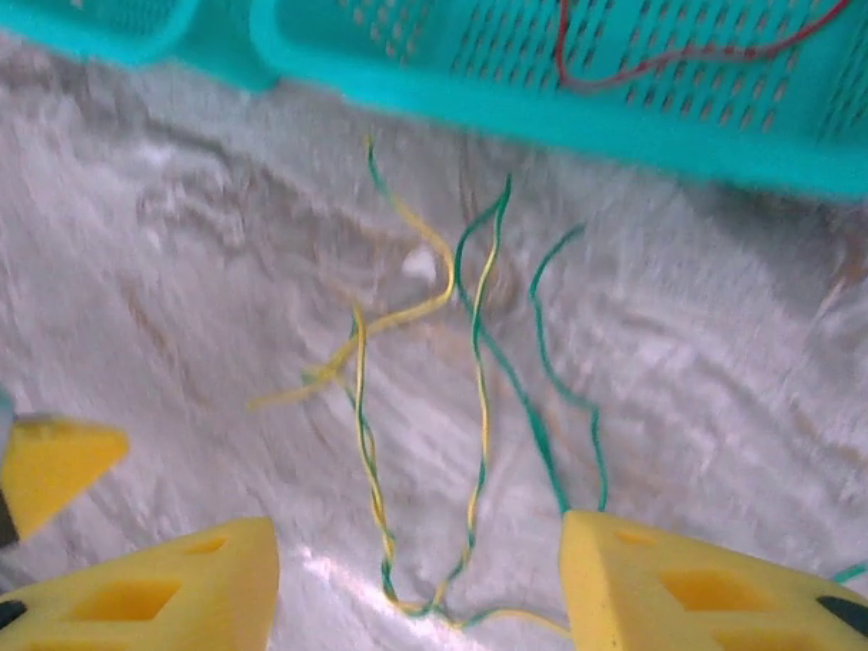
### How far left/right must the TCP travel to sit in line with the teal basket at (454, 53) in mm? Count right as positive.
24

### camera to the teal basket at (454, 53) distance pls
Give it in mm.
316

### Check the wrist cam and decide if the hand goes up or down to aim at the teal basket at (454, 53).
up

